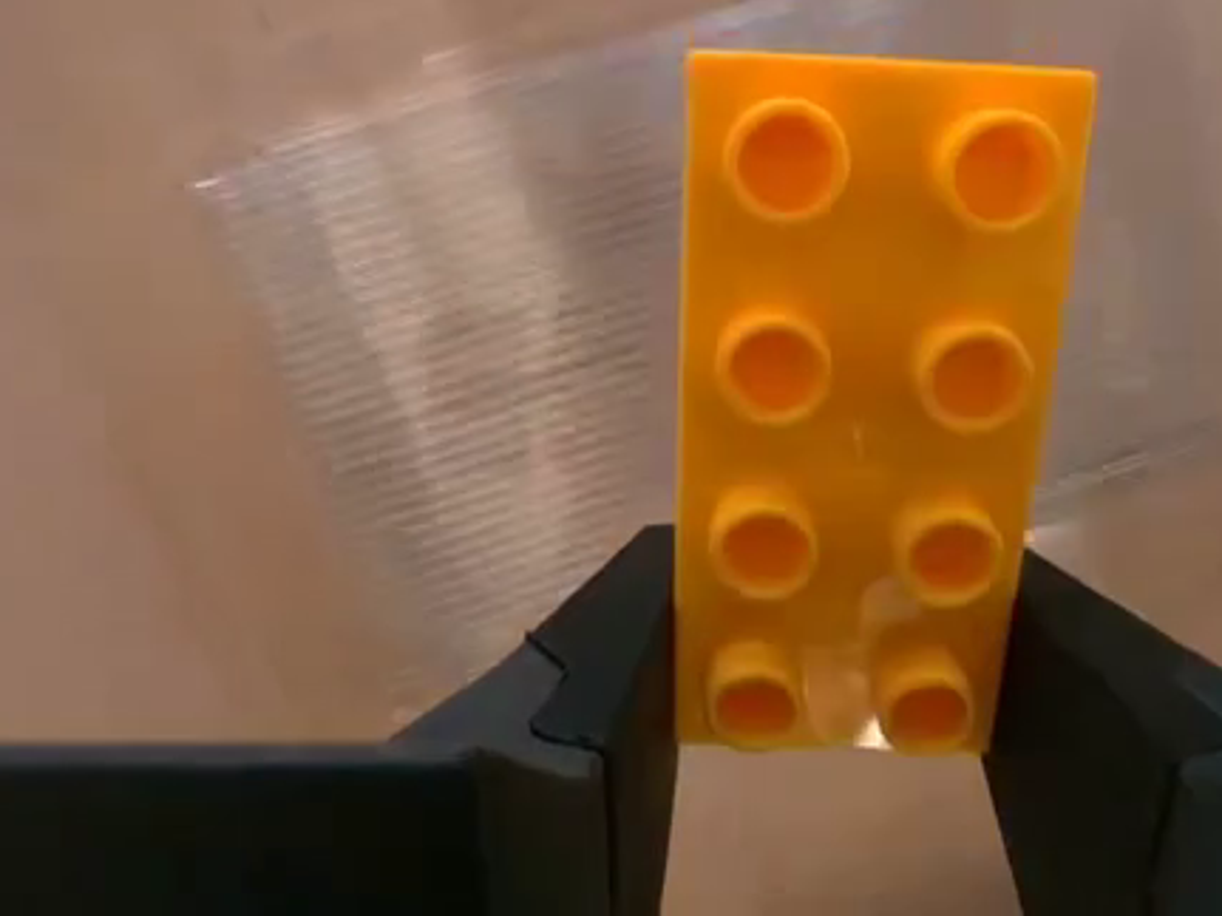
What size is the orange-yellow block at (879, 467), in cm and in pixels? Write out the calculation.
Real size: about 6.0 cm
Edge pixels: (873, 742), (890, 61)
Size in the image = sqrt((890 - 873)^2 + (742 - 61)^2) = 681 px
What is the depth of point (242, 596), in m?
0.186
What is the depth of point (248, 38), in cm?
17.2
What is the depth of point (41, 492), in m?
0.178
